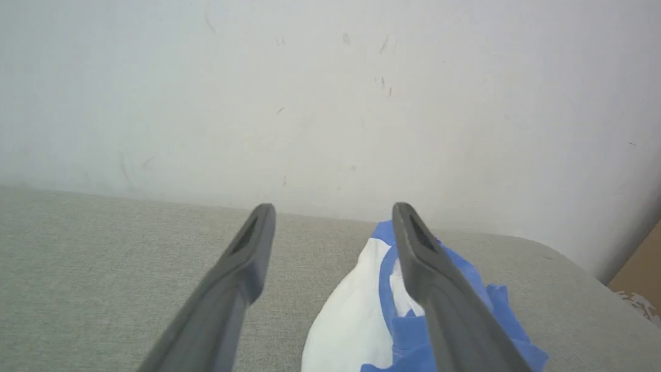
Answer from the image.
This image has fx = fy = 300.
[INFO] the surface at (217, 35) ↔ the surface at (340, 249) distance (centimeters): 34.8
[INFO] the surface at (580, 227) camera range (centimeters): 79.0
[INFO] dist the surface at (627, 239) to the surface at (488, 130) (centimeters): 71.2
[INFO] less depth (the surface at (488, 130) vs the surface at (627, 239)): surface at (488, 130)
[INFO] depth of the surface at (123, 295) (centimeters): 24.3
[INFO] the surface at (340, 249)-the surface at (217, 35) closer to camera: surface at (340, 249)
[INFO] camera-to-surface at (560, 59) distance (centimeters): 52.7
